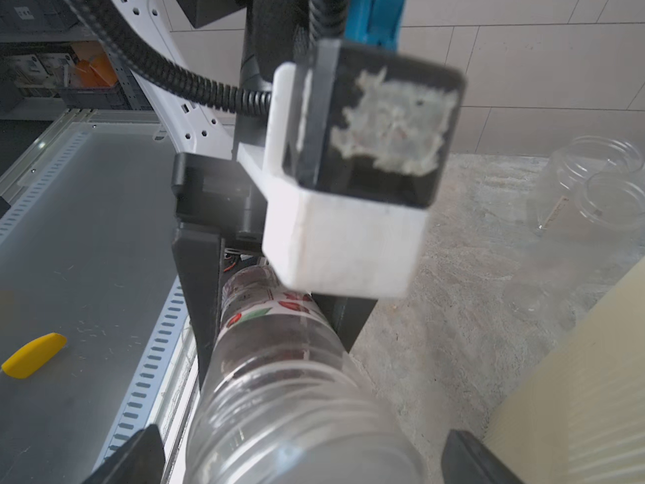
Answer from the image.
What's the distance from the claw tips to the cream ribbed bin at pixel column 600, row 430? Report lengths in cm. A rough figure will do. About 17 cm
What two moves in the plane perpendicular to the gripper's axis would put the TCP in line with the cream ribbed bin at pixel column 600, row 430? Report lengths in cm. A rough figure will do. Right 15 cm and down 6 cm
